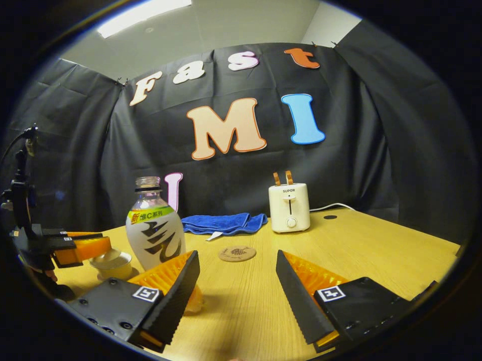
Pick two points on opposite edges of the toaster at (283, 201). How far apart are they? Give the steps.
True size ≈ 12.2 cm
Edge pixels: (269, 203), (308, 200)
Apparent size = √((308 − 269)² + (203 − 200)²) = 39 px
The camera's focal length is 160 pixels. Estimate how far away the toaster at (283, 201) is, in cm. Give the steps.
Distance = focal length × true size ÷ apparent size = 160 × 12.2 ÷ 39 = 50.1 cm
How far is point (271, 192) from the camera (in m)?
0.498
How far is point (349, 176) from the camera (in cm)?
61.5
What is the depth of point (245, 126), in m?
0.743
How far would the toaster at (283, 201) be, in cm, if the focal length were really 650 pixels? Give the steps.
Distance = focal length × true size ÷ apparent size = 650 × 12.2 ÷ 39 = 203.3 cm
